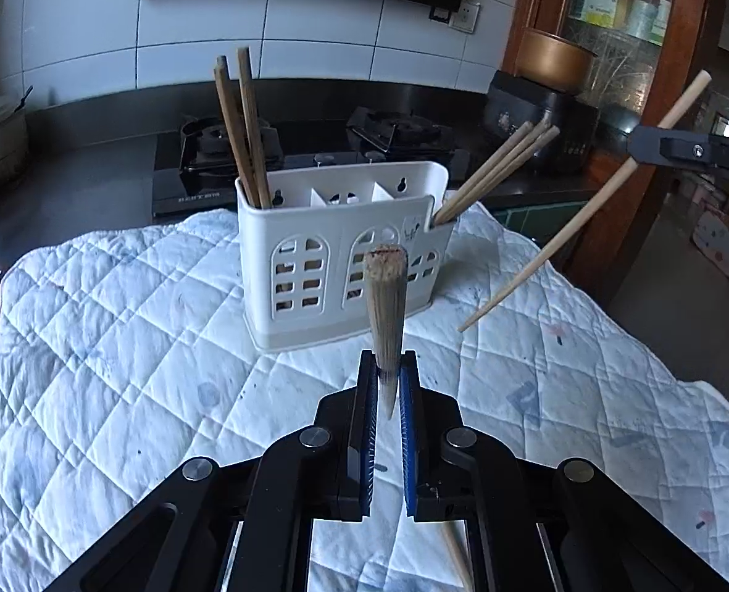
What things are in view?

Chopsticks, white holder, quilted cloth, grippers, stove, copper-colored pot

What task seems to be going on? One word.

Sorting

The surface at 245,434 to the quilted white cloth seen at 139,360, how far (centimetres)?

12.4

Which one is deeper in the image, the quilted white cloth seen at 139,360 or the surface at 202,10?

surface at 202,10

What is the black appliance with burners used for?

Cooking food

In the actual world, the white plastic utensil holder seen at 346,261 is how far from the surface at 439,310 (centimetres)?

14.9

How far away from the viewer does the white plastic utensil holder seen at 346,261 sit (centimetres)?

30.1

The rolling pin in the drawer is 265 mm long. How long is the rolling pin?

The rolling pin is 265 mm long.

